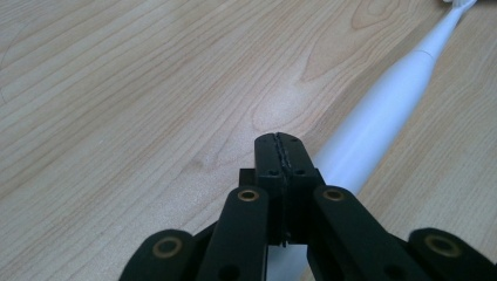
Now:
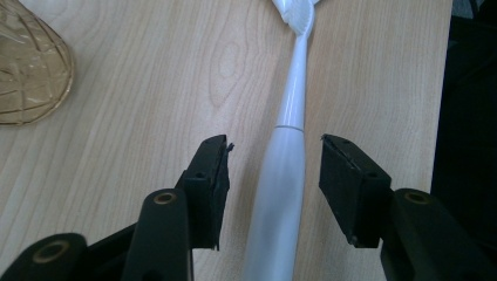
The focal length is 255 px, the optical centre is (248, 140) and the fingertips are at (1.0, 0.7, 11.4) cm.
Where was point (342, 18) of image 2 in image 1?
[490, 24]
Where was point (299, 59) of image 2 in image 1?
[452, 19]
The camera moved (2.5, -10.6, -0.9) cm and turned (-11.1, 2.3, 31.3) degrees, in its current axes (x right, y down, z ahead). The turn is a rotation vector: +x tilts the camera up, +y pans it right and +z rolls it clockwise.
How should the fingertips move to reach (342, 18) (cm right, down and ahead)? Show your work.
Same point in image 1: (490, 24)
Lens distortion: small
Without the rotation = (490, 24) rotated by (11.1, -2.3, -31.3) degrees = (389, -163)
Shift in y = -163 − 18 = -181 px
Pixels from centre = -163 − 140 = -303 px
Depth = (focal length × move down − pixels from centre × move ahead) / shift = (255 × (-10.6) − (-303) × (-0.9)) / (-181) = (-2703 − 272.7) / (-181) = -2975.7 / (-181) = 16.4 cm
Right of the camera ≈ 6.1 cm
Down from the camera ≈ -8.0 cm
From the fingertips = (right, down, depth) − fingertips = (6.1, -8.0, 16.4) − (1.0, 0.7, 11.4) = (5.1, -8.7, 5.0) cm
Between the fingers? no
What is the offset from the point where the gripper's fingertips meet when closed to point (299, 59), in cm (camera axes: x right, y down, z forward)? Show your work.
Same point in image 1: (452, 19)
Lens distortion: small
Without the rotation = (452, 19) rotated by (11.1, -2.3, -31.3) degrees = (350, -146)
Shift in y = -146 − 59 = -205 px
Pixels from centre = -146 − 140 = -286 px
Depth = (focal length × move down − pixels from centre × move ahead) / shift = (255 × (-10.6) − (-286) × (-0.9)) / (-205) = (-2703 − 257.4) / (-205) = -2960.4 / (-205) = 14.4 cm
Right of the camera = (x − centre x) × depth / focal length = (299 − 248) × 14.4 / 255 = 2.9 cm
Down from the camera = (y − centre y) × depth / focal length = (59 − 140) × 14.4 / 255 = -4.6 cm
From the fingertips = (right, down, depth) − fingertips = (2.9, -4.6, 14.4) − (1.0, 0.7, 11.4) = (1.9, -5.3, 3.0) cm
Between the fingers? no
